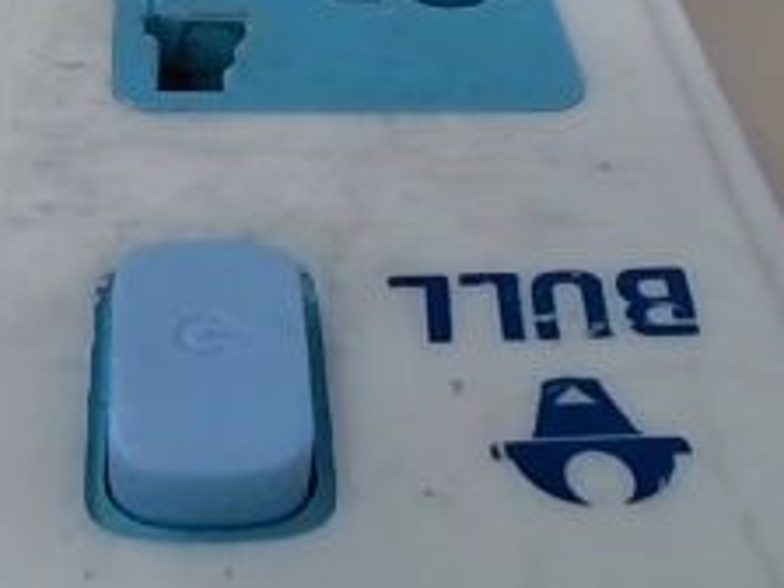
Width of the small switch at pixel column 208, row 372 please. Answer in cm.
1.0 centimeters
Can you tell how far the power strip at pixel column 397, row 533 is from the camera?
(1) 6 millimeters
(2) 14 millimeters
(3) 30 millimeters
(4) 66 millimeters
4
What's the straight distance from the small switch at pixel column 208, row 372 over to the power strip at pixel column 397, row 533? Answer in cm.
1.2 centimeters
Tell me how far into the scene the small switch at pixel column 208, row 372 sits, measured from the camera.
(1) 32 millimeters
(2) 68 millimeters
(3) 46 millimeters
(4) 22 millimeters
2
